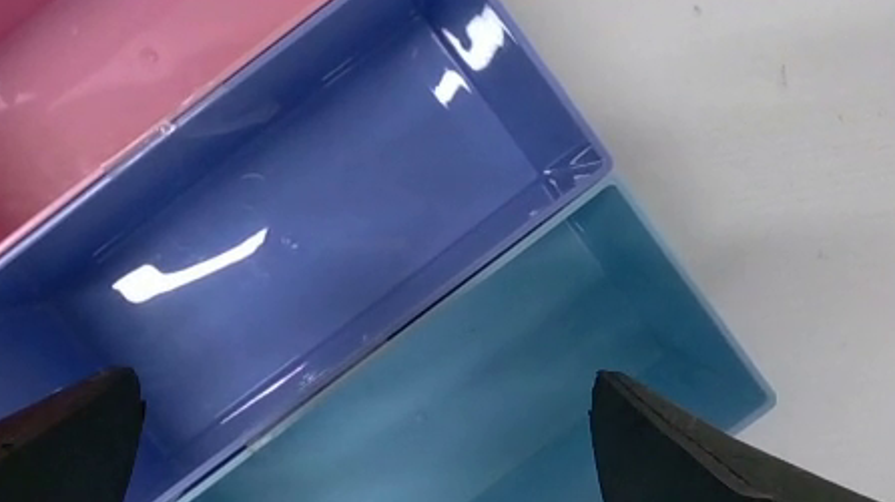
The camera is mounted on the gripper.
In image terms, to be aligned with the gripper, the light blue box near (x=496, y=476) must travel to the left.
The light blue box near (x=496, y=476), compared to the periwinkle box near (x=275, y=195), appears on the right side in the image.
